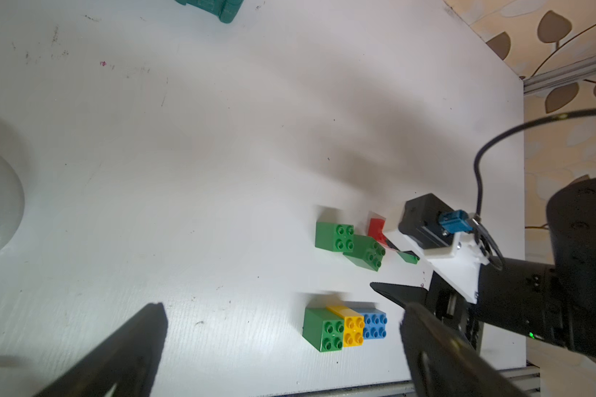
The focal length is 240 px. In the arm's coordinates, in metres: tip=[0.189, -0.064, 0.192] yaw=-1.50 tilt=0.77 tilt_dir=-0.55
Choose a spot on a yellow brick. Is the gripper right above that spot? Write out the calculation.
Yellow brick: pixel (353, 319)
Going straight down, the gripper lands at: (198, 254)
Gap right in the image ≈ 0.175 m
Gap up in the image ≈ -0.080 m
Image right, in the arm's axes = (cos(yaw), sin(yaw)) = (cos(-1.50), sin(-1.50)) = (0.071, -0.997)
Image up, in the arm's axes = (-sin(yaw), cos(yaw)) = (0.997, 0.071)
Move = gap right × image right + gap up × image up = 0.175 × (0.071, -0.997) + (-0.080) × (0.997, 0.071) = (-0.067, -0.180) m
Goal = tip + move = (0.189, -0.064) + (-0.067, -0.180) = (0.122, -0.244) m
Distance to move = √((-0.067)² + (-0.180)²) = 0.192 m
Lined up (within 0.02 m)? 0.192 ≥ 0.02, so no
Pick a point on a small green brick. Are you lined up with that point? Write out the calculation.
Small green brick: pixel (322, 331)
Going straight down, the gripper lands at: (198, 254)
Gap right in the image ≈ 0.129 m
Gap up in the image ≈ -0.083 m
Image right, in the arm's axes = (cos(yaw), sin(yaw)) = (cos(-1.50), sin(-1.50)) = (0.071, -0.997)
Image up, in the arm's axes = (-sin(yaw), cos(yaw)) = (0.997, 0.071)
Move = gap right × image right + gap up × image up = 0.129 × (0.071, -0.997) + (-0.083) × (0.997, 0.071) = (-0.074, -0.135) m
Goal = tip + move = (0.189, -0.064) + (-0.074, -0.135) = (0.115, -0.199) m
Distance to move = √((-0.074)² + (-0.135)²) = 0.154 m
Lined up (within 0.02 m)? 0.154 ≥ 0.02, so no
